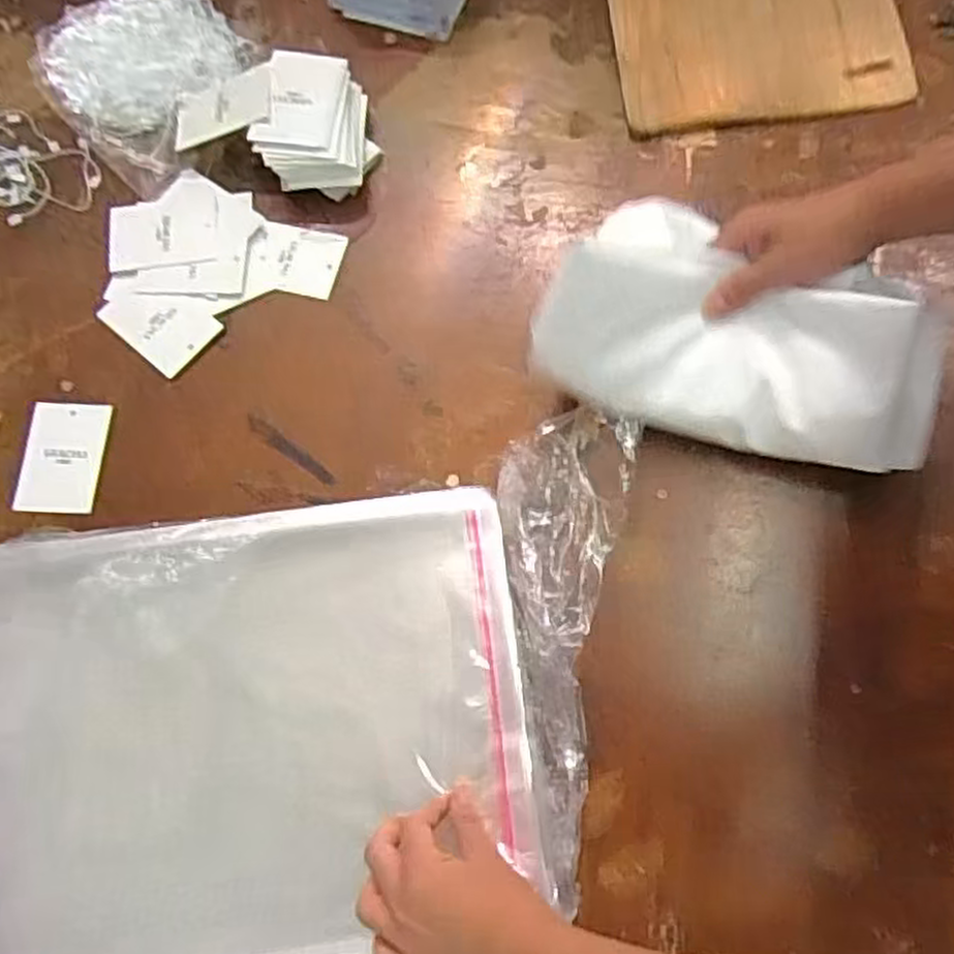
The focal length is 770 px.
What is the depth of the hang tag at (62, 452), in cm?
60.3
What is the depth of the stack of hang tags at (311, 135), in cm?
65.0
